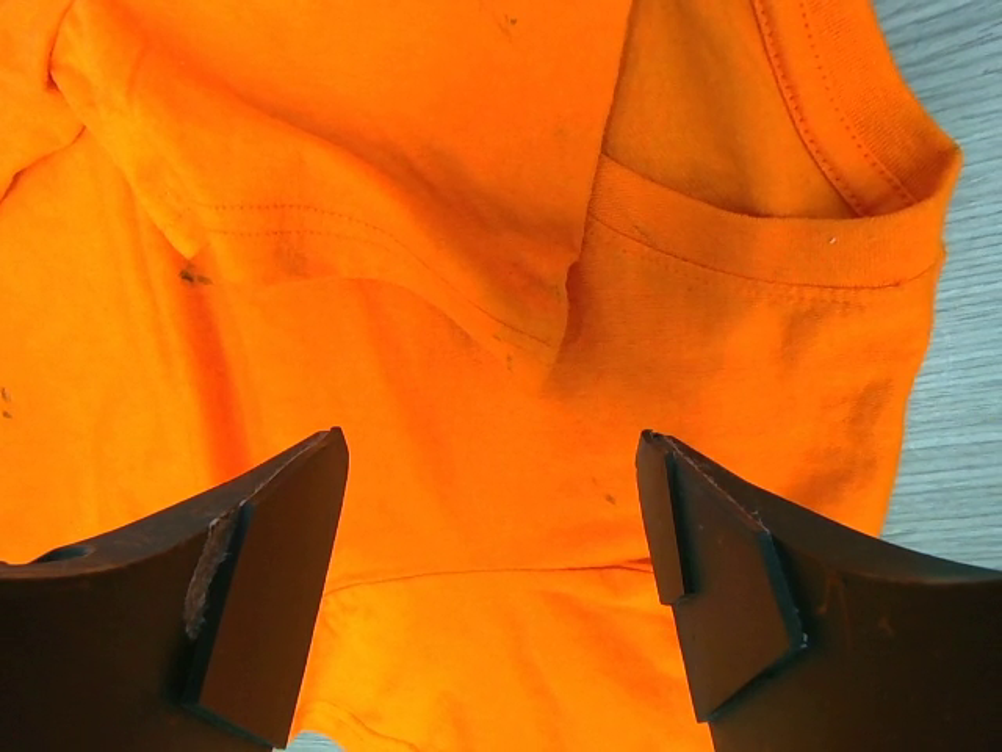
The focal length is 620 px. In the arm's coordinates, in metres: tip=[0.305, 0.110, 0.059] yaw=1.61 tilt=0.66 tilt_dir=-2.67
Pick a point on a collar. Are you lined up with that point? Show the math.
Collar: at (830, 143)
Going straight down, the gripper lands at: (536, 399)
Offset right in the image ≈ 0.071 m
Offset up in the image ≈ 0.072 m
Image right, in the arm's axes = (cos(yaw), sin(yaw)) = (cos(1.61), sin(1.61)) = (-0.039, 0.999)
Image up, in the arm's axes = (-sin(yaw), cos(yaw)) = (-0.999, -0.039)
Move = offset right * image right + offset up * image up = 0.071 * (-0.039, 0.999) + 0.072 * (-0.999, -0.039) = (-0.075, 0.068) m
Target = tip + move = (0.305, 0.110) + (-0.075, 0.068) = (0.230, 0.178) m
Length of the move = sqrt((-0.075)^2 + 0.068^2) = 0.101 m
Lined up (within 0.02 m)? 0.101 >= 0.02, so no
